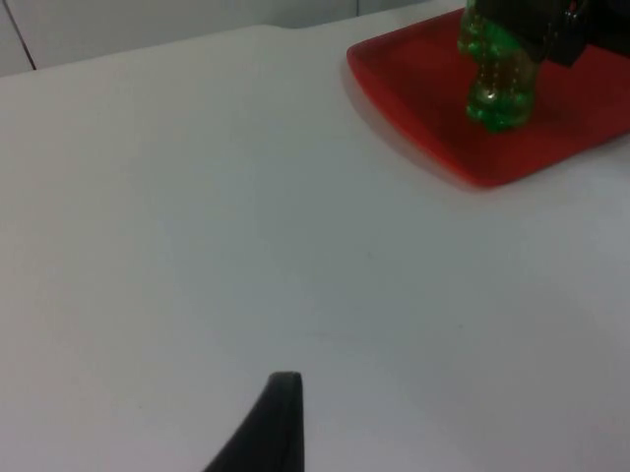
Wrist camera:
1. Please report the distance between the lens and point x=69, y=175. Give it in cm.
57.8 centimetres
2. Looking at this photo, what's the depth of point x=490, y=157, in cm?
57.2 centimetres
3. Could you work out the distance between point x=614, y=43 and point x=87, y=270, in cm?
45.7 centimetres
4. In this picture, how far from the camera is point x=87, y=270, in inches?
19.8 inches
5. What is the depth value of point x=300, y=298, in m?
0.478 metres
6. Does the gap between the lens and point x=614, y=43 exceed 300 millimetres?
yes
